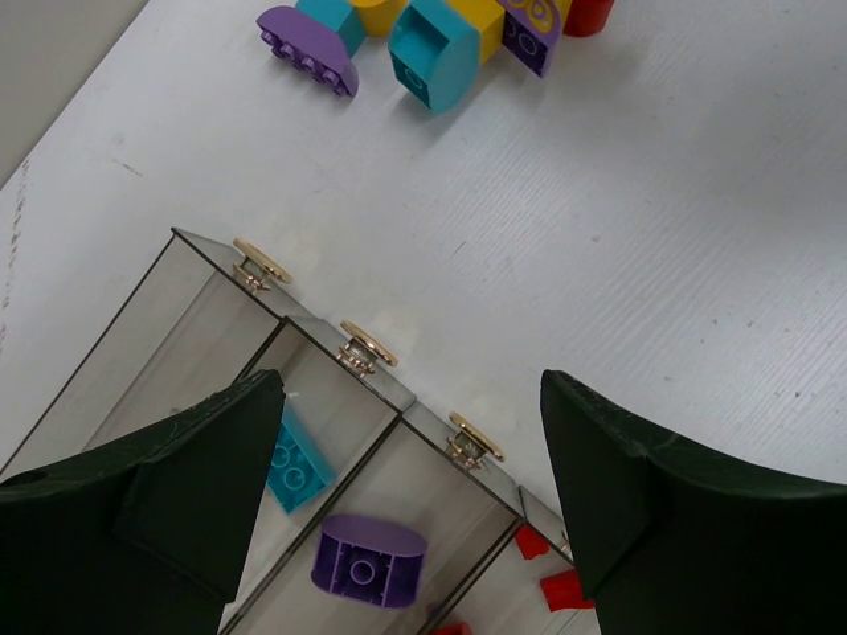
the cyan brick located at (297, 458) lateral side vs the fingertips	Left
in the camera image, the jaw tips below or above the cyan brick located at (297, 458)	Above
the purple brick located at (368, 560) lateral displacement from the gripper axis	2.6 centimetres left
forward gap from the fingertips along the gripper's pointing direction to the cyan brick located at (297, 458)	5.2 centimetres
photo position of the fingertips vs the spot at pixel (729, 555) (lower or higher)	Higher
